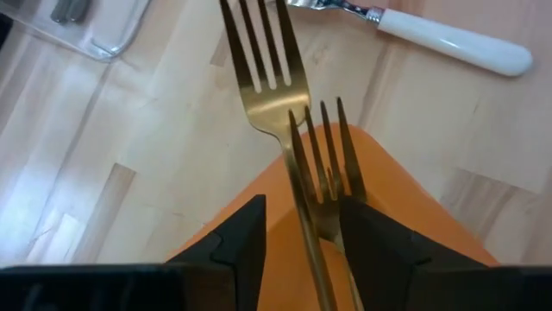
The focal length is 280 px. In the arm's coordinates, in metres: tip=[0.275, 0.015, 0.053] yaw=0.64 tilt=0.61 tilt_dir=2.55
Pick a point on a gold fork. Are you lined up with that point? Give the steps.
Gold fork: at (271, 104)
Where the gripper would land if it went straight down: (304, 206)
Gap right in the picture ≈ -0.011 m
Gap up in the picture ≈ 0.038 m
Picture right, in the arm's axes = (cos(yaw), sin(yaw)) = (cos(0.64), sin(0.64)) = (0.802, 0.597)
Picture up, in the arm's axes = (-sin(yaw), cos(yaw)) = (-0.597, 0.802)
Move = gap right × picture right + gap up × picture up = -0.011 × (0.802, 0.597) + 0.038 × (-0.597, 0.802) = (-0.032, 0.024) m
Goal = tip + move = (0.275, 0.015) + (-0.032, 0.024) = (0.243, 0.039) m
Length of the move = √((-0.032)² + 0.024²) = 0.040 m
Lined up (within 0.02 m)? 0.040 ≥ 0.02, so no
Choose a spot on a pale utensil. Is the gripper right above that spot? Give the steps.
Pale utensil: at (492, 53)
Where the gripper would land if it went straight down: (304, 206)
Gap right in the picture ≈ 0.100 m
Gap up in the picture ≈ 0.085 m
Picture right, in the arm's axes = (cos(yaw), sin(yaw)) = (cos(0.64), sin(0.64)) = (0.802, 0.597)
Picture up, in the arm's axes = (-sin(yaw), cos(yaw)) = (-0.597, 0.802)
Move = gap right × picture right + gap up × picture up = 0.100 × (0.802, 0.597) + 0.085 × (-0.597, 0.802) = (0.029, 0.128) m
Goal = tip + move = (0.275, 0.015) + (0.029, 0.128) = (0.304, 0.143) m
Length of the move = √(0.029² + 0.128²) = 0.131 m
Lined up (within 0.02 m)? 0.131 ≥ 0.02, so no
